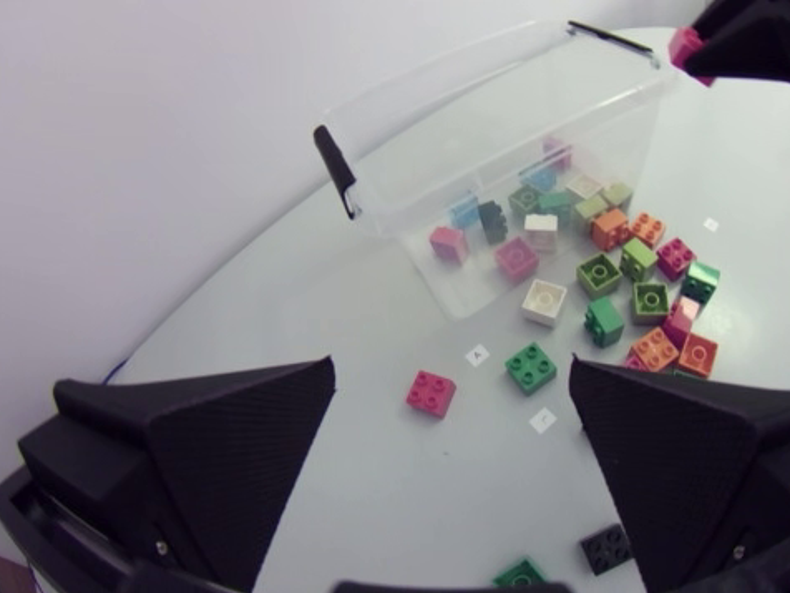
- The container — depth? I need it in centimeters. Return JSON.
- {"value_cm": 36.8}
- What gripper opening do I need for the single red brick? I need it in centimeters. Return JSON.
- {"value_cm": 3.7}
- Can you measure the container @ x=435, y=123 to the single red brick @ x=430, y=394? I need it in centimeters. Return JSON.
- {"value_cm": 26.3}
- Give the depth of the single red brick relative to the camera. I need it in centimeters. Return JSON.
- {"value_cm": 30.3}
